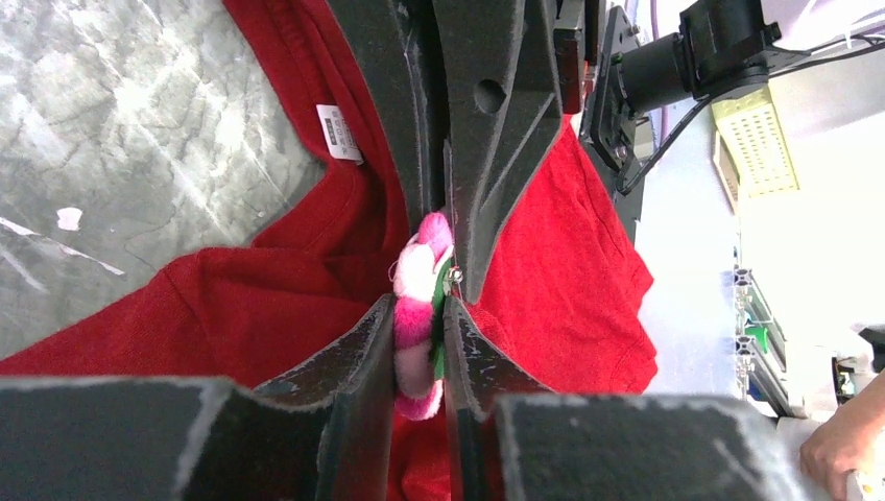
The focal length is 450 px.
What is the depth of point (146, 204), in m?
0.151
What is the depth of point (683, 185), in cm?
59.4
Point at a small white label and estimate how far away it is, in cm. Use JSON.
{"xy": [336, 130], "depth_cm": 20.3}
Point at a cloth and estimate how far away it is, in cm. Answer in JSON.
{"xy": [238, 310], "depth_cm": 14.5}
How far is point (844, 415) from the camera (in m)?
0.749
